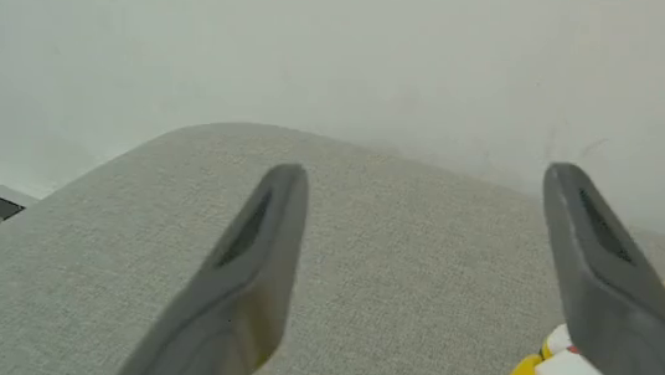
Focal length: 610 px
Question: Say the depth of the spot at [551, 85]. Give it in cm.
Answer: Roughly 50 cm.

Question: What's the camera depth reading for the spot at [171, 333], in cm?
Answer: It's 8 cm away.

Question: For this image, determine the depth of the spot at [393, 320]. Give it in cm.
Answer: About 31 cm from the camera.

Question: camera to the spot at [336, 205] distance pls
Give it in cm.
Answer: The camera is 40 cm from the spot at [336, 205].

